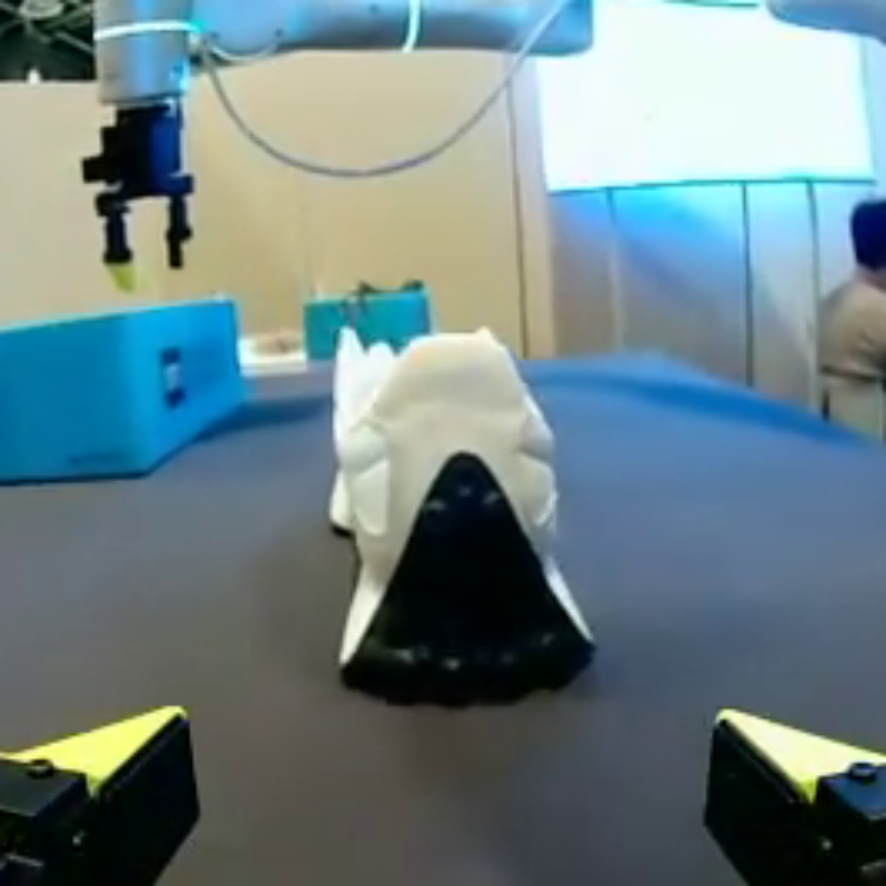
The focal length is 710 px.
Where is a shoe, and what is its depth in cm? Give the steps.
Location: (467, 614)
Opposite edges: (441, 334), (469, 699)
Size in pixels = sqrt((469 - 441)^2 + (699 - 334)^2) = 366 px
True size: about 12.5 cm
Depth = focal length * true size / size in pixels = 710 * 12.5 / 366 = 24.2 cm
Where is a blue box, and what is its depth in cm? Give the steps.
Location: (384, 314)
Opposite edges: (303, 332), (429, 314)
Size in pixels = sqrt((429 - 303)^2 + (332 - 314)^2) = 127 px
True size: about 35.3 cm
Depth = focal length * true size / size in pixels = 710 * 35.3 / 127 = 197.3 cm
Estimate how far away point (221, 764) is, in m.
0.202
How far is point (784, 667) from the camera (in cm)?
23.6
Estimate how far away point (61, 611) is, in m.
0.308
